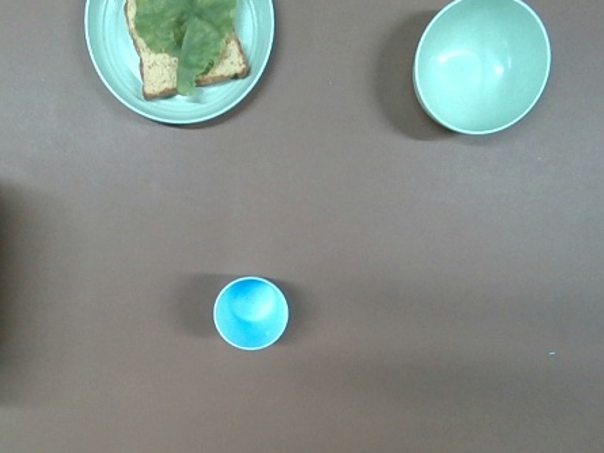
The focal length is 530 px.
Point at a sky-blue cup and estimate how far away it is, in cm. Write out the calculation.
Location: (250, 312)
Edges: (213, 313), (288, 313)
Size in pixels = 288 - 213 = 75 px
Real size ≈ 8.4 cm
Distance = focal length * real size / size in pixels = 530 * 8.4 / 75 = 59.4 cm
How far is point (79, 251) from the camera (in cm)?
62.1
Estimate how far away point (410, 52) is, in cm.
57.4
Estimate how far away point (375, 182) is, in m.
0.60
